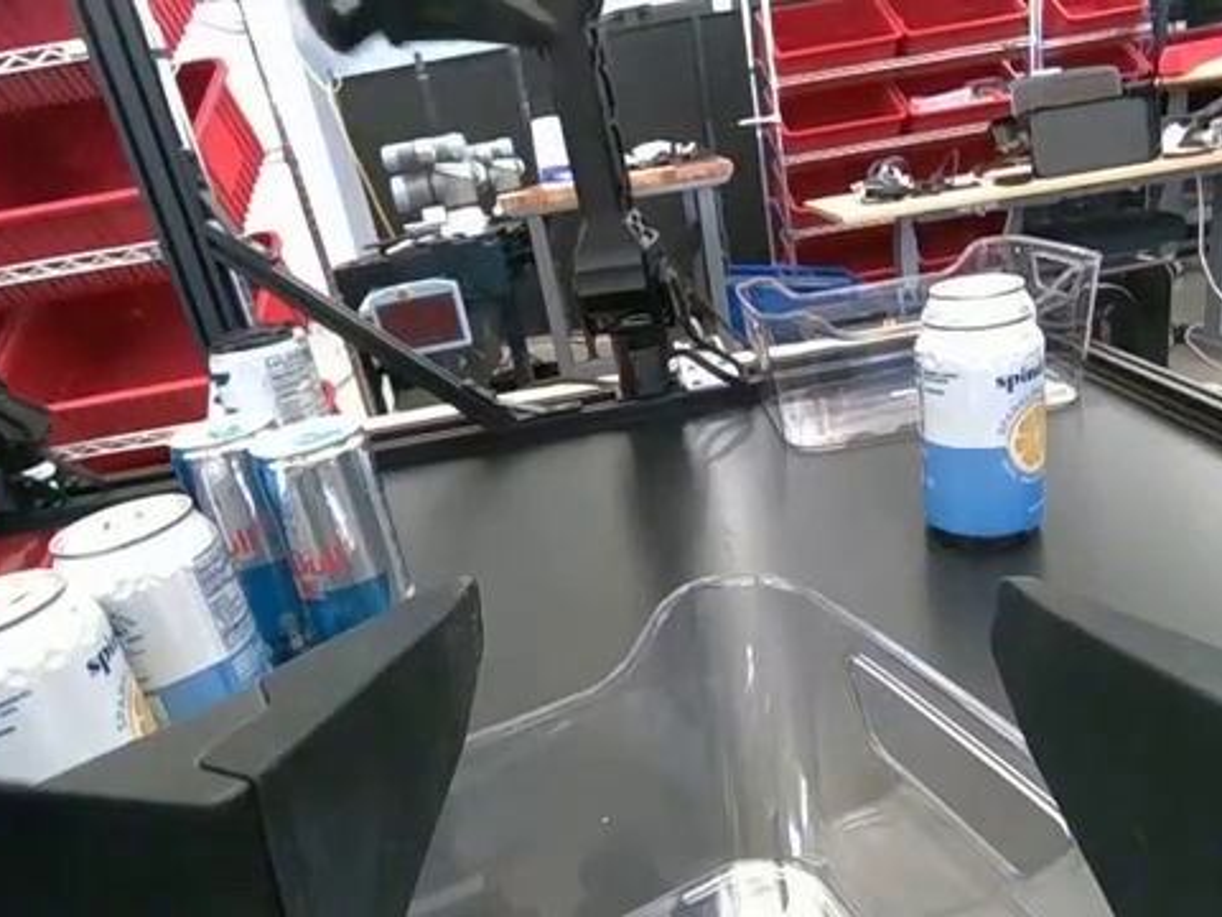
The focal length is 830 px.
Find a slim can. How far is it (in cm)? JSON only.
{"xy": [316, 475], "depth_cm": 37.8}
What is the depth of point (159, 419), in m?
1.432
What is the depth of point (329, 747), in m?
0.068
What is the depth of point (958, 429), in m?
0.432
